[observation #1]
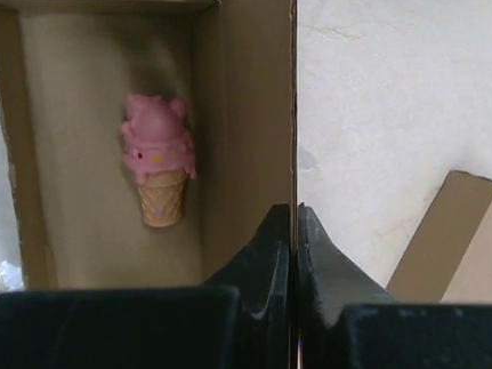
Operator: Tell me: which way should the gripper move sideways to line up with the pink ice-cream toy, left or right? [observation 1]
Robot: Left.
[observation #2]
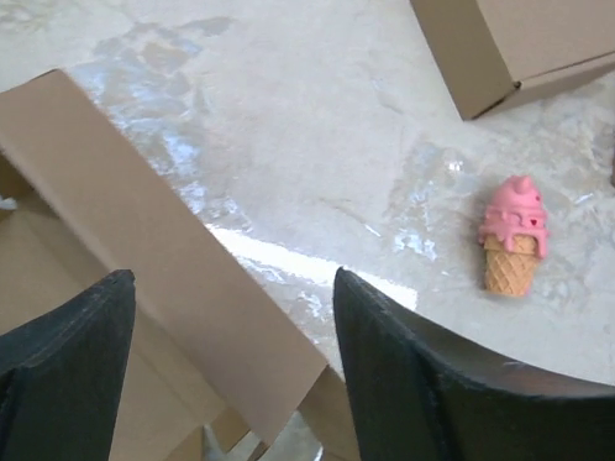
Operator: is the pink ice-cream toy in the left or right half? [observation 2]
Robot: Right.
